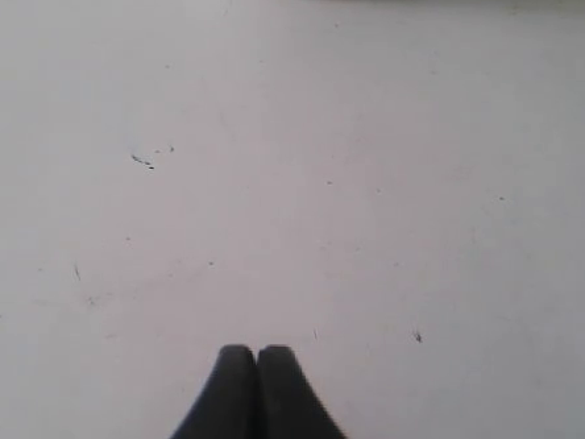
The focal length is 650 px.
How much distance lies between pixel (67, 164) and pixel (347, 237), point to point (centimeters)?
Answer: 13.4 centimeters.
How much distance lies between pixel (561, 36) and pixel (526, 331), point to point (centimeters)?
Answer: 24.2 centimeters.
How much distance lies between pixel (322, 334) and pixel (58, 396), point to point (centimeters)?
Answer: 9.9 centimeters.
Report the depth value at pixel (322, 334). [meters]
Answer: 0.251 meters.
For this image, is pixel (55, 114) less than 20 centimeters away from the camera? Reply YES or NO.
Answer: NO.
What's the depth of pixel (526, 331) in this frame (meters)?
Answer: 0.266 meters.
